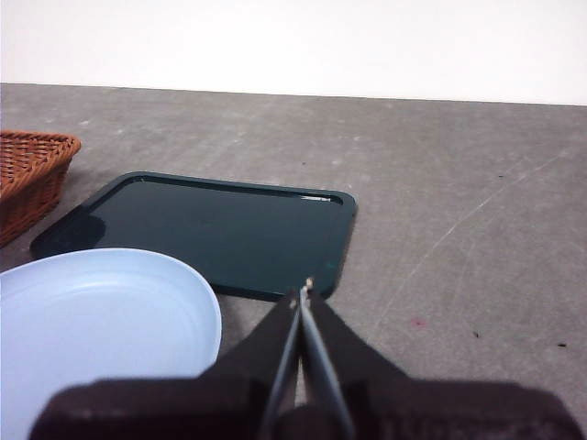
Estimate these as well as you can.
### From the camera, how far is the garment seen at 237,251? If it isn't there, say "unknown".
unknown

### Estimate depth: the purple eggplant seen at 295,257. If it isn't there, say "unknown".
unknown

### Would the spot at pixel 464,51 be farther from the viewpoint than the spot at pixel 19,25? Yes or no?
No.

### what is distance of the spot at pixel 564,306 to the camera
Around 11.6 in.

### Where in the image do you see the flat black tray, and how far from the camera (in inches)? If it isn't there, say "unknown".
201,230, 15.0 in

